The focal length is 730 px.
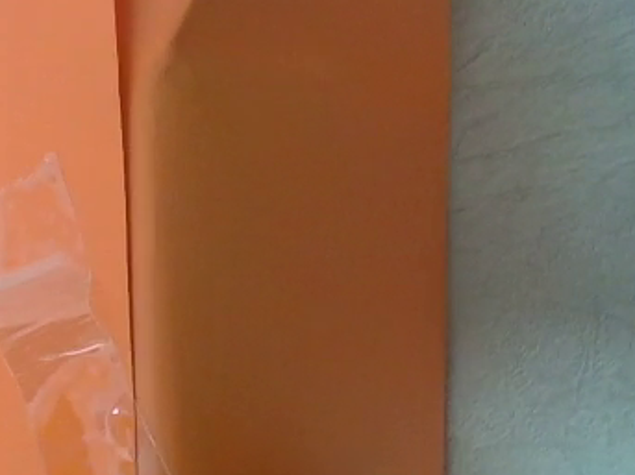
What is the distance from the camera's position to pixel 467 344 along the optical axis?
131mm

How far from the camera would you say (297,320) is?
102mm

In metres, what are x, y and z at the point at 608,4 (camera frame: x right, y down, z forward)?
(0.046, -0.037, 0.113)

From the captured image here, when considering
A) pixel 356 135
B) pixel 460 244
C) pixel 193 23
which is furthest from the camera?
pixel 460 244

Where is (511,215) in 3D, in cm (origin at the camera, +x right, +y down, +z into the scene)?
(3.4, -0.4, 12.4)

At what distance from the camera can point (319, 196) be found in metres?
0.105

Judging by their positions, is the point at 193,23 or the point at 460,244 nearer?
the point at 193,23

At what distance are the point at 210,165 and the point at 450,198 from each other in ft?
0.178

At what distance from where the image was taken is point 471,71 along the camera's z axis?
0.127 meters

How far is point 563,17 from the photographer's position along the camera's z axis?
11.7 cm

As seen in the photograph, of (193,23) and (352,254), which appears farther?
(352,254)

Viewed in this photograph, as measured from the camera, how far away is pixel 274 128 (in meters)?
0.098

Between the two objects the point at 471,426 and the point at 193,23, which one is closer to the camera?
the point at 193,23

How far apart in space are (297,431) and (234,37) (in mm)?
53

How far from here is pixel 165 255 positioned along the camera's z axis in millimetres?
88

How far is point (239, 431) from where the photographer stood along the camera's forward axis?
9.5cm

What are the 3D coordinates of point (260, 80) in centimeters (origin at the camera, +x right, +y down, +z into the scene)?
(-0.7, -2.0, 9.6)

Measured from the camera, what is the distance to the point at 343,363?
109 mm

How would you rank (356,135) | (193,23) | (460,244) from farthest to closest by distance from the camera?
(460,244)
(356,135)
(193,23)

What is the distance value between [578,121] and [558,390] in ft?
0.150

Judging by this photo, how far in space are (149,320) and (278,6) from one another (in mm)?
44
